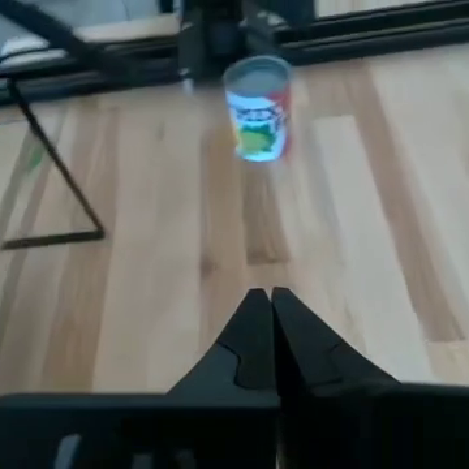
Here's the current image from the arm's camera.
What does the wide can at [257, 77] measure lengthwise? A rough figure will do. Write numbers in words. ten centimetres
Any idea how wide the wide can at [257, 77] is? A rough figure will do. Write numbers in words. six centimetres
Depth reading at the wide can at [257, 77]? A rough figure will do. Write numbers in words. forty-one centimetres
